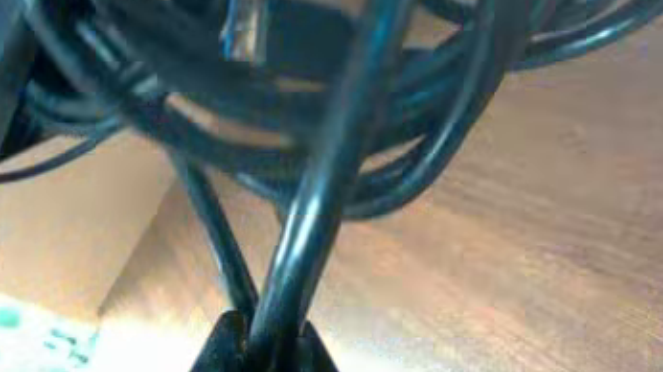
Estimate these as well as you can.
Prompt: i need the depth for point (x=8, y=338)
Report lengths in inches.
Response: 102.0 in

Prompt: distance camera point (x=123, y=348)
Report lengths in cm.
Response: 84.8 cm

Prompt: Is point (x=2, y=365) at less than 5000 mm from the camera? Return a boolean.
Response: true

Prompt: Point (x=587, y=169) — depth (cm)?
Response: 46.4 cm

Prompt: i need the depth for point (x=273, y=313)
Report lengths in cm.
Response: 8.5 cm

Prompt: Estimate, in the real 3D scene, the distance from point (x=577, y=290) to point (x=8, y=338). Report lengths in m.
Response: 2.714 m

